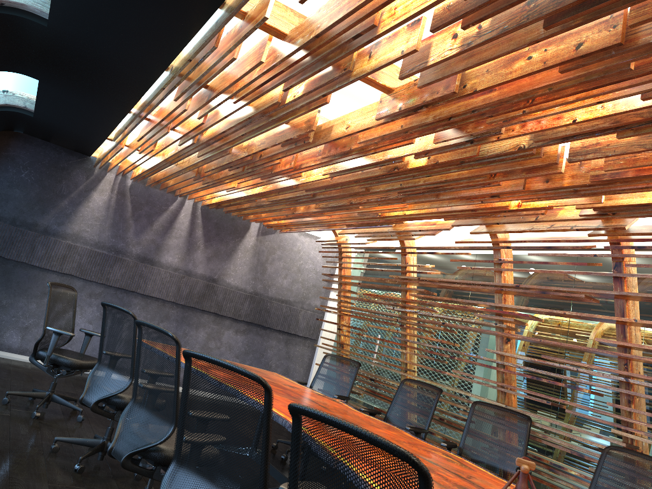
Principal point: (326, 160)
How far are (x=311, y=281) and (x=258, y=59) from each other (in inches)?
288

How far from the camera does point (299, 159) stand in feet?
18.7

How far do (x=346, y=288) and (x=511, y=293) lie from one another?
3.52 meters

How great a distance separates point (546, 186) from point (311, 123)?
1906mm

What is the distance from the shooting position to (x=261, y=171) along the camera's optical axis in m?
6.16

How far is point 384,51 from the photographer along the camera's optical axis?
3.16m

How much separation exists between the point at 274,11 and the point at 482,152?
5.93 feet

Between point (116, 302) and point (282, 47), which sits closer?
point (282, 47)

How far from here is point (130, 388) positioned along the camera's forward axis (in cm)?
488

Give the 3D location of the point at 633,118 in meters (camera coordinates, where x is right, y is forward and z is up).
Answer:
(1.65, 2.99, 0.23)

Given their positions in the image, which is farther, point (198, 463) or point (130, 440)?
point (130, 440)

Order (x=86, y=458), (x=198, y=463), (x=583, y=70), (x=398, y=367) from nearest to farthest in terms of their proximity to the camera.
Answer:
(x=198, y=463) → (x=583, y=70) → (x=86, y=458) → (x=398, y=367)

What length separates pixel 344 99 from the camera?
5.34 m

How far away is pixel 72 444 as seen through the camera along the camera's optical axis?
4.84m

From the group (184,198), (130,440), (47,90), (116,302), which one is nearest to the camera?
(130,440)

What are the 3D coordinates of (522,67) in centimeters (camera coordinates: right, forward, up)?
(100, 285, 47)

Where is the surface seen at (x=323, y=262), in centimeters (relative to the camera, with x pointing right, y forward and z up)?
(-4, 1044, -189)

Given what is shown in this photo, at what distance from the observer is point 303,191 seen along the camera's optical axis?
6.71 m

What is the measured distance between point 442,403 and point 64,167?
6.45 metres

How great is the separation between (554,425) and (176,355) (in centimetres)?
456

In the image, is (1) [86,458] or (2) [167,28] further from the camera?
(1) [86,458]

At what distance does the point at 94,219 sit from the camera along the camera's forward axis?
8620mm

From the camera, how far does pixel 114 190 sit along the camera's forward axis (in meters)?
8.82
